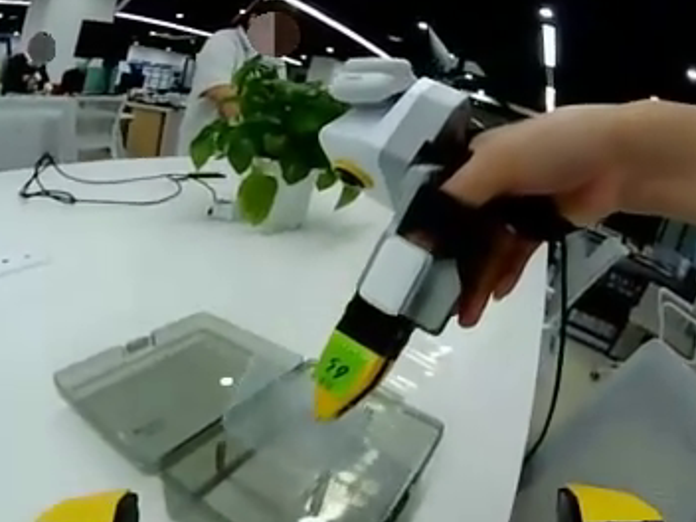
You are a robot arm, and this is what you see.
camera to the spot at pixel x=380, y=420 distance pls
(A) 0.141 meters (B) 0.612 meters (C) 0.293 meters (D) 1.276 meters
(C) 0.293 meters
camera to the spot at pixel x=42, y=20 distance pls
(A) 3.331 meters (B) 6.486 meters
(A) 3.331 meters
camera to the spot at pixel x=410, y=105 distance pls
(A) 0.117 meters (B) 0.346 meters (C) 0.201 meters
(C) 0.201 meters
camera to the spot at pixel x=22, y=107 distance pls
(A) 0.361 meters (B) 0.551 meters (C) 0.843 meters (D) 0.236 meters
(C) 0.843 meters
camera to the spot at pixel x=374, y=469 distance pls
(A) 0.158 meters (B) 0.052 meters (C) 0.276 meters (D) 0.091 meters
(C) 0.276 meters
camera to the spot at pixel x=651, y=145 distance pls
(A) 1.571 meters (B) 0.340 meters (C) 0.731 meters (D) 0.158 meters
(D) 0.158 meters
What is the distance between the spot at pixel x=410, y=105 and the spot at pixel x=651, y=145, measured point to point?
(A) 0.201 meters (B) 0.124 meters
(B) 0.124 meters
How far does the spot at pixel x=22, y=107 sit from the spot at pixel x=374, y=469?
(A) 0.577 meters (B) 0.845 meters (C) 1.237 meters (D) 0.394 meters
(C) 1.237 meters
